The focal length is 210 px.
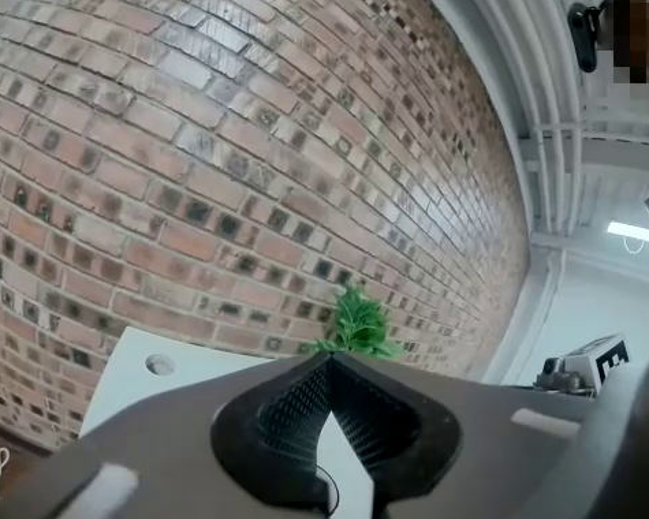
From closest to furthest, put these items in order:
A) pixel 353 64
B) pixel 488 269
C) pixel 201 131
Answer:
pixel 201 131
pixel 353 64
pixel 488 269

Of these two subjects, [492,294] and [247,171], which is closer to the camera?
[247,171]

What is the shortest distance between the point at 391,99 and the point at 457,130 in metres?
0.422

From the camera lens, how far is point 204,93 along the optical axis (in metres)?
0.306

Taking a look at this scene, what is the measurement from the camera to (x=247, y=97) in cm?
34.9

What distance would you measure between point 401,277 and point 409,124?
1.733ft

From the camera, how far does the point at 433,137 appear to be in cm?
64.3

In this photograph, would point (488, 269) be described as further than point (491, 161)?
Yes

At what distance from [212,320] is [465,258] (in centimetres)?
114.5

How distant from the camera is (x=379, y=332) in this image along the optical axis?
0.470 m

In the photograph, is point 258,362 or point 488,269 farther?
point 488,269

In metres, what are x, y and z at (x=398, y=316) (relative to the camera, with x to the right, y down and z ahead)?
(0.290, 0.224, 0.771)

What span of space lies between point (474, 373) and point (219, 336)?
2.794m

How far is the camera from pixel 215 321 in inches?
17.16

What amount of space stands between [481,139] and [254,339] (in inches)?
53.21

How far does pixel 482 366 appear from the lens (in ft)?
7.011

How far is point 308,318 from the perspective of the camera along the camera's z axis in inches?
22.10

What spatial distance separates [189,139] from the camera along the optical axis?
322mm

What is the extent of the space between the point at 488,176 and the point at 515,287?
198.0cm

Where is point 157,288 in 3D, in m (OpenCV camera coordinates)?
(-0.345, 0.062, 0.359)

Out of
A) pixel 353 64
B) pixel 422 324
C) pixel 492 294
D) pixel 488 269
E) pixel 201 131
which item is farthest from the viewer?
pixel 492 294

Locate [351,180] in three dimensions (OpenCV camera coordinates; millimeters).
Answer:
(72, -208, 521)

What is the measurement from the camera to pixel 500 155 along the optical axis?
39.57 inches
